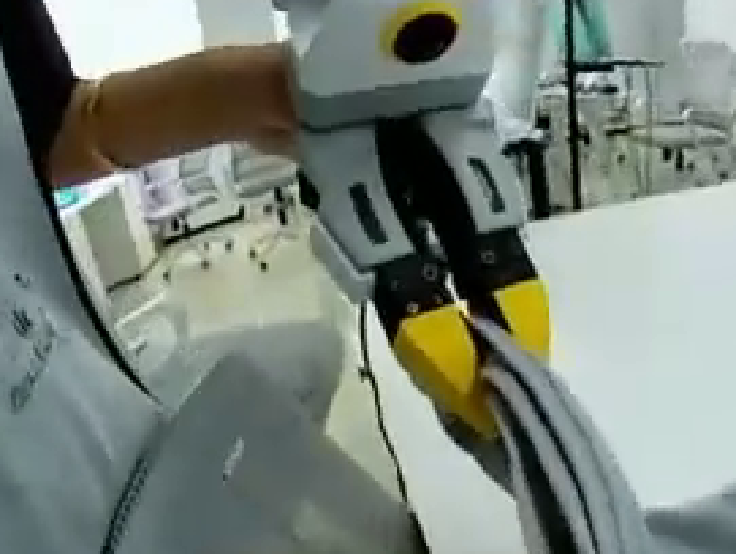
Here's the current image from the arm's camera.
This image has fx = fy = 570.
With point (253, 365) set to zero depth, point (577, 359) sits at 5.2 inches.
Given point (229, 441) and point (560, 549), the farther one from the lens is point (229, 441).
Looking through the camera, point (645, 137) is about 117.9 inches away.
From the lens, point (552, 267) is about 27.2 inches away.
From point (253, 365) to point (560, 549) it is 10.7 inches.
